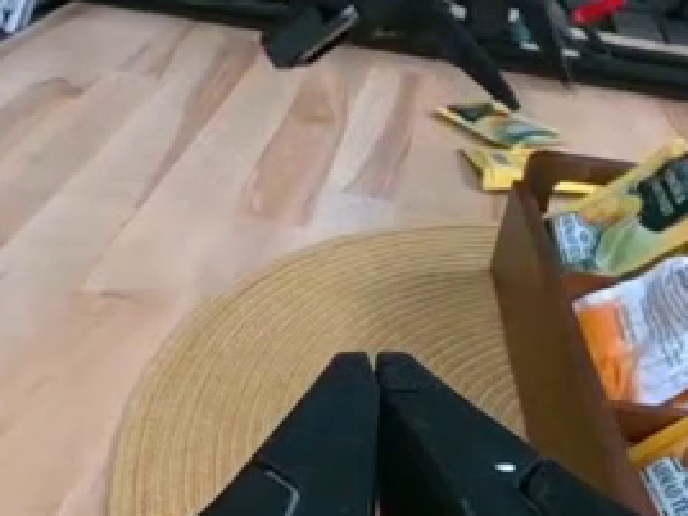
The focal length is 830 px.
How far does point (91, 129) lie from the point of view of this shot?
Estimated at 51.2 cm.
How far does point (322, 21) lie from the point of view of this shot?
Estimated at 37.8 cm.
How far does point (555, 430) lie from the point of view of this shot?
Estimated at 29.0 cm.
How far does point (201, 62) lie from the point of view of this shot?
Estimated at 64.2 cm.
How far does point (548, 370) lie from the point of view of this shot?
Estimated at 30.8 cm.
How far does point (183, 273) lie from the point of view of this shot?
Estimated at 38.9 cm.
